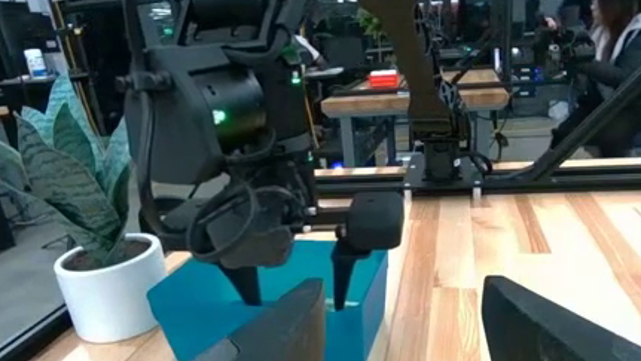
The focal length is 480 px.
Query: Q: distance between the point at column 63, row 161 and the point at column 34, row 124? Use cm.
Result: ~3.5 cm
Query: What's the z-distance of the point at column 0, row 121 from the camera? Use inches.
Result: That's 148.4 in.
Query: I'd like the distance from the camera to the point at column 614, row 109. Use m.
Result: 0.709 m, roughly.
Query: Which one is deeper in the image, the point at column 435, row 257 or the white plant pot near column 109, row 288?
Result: The point at column 435, row 257 is further.
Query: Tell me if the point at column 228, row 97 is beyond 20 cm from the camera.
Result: Yes
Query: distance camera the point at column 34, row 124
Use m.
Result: That's 0.377 m.
